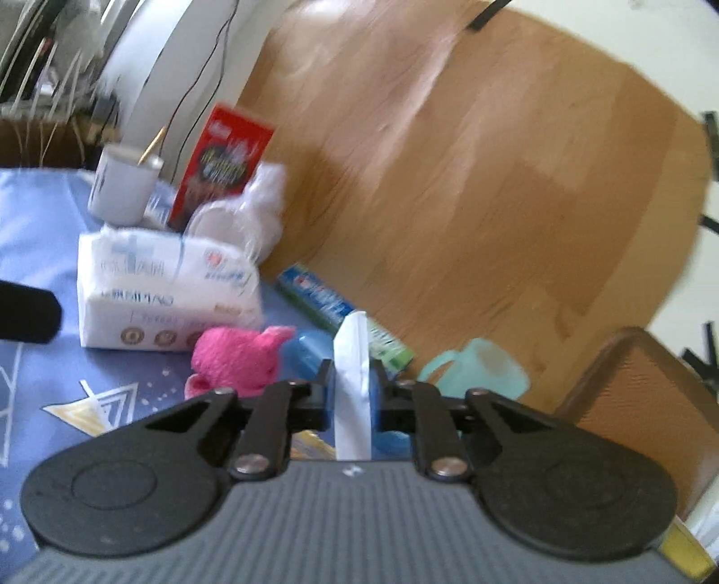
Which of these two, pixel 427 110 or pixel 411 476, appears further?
pixel 427 110

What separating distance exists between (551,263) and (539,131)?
0.166m

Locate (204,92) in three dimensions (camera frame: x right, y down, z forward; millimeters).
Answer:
(-323, -437, 601)

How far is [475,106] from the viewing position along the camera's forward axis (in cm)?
37.2

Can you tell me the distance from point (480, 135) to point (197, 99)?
23.66 inches

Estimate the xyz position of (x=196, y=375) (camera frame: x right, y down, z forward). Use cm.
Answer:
(-10.0, 5.7, 19.8)

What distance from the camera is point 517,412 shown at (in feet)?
0.241

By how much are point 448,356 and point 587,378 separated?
7.52 inches

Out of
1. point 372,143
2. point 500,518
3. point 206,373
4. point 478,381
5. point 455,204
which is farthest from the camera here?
point 372,143

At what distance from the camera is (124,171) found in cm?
31.1

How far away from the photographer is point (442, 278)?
1.365ft

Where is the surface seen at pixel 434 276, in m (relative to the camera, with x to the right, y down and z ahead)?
(0.109, -0.016, 0.421)

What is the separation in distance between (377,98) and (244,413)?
0.474 m

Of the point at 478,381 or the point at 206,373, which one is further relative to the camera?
the point at 478,381

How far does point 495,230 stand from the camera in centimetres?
38.0

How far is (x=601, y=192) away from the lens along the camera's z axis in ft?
1.009

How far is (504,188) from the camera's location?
1.210 ft

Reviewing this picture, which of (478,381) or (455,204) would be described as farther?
(455,204)

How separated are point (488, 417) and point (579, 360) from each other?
371 millimetres

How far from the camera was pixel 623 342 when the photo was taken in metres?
0.296

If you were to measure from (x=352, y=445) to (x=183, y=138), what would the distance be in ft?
2.467

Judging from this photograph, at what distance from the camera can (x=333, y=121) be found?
0.470 metres

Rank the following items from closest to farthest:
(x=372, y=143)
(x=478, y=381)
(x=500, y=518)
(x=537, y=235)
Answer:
(x=500, y=518), (x=478, y=381), (x=537, y=235), (x=372, y=143)
